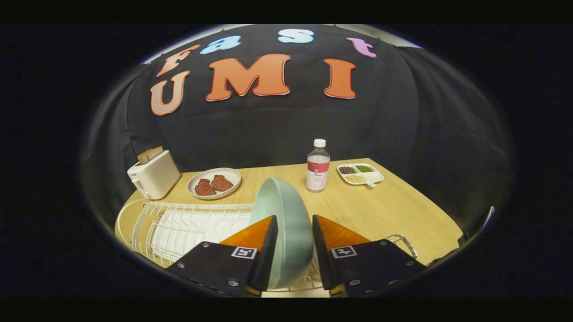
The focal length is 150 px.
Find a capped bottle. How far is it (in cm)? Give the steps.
Pixel: (318, 166)
Edges: (307, 164), (329, 165)
Size in pixels = sqrt((329 - 307)^2 + (165 - 164)^2) = 22 px
Real size: about 5.7 cm
Distance from the camera = focal length * real size / size in pixels = 150 * 5.7 / 22 = 38.9 cm
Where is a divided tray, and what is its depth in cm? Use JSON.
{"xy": [360, 173], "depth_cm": 48.1}
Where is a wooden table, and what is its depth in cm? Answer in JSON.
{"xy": [394, 209], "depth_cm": 31.1}
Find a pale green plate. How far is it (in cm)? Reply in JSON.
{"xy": [286, 223], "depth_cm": 11.1}
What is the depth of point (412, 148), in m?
0.629
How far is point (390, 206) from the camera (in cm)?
32.8
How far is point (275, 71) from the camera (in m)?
0.448
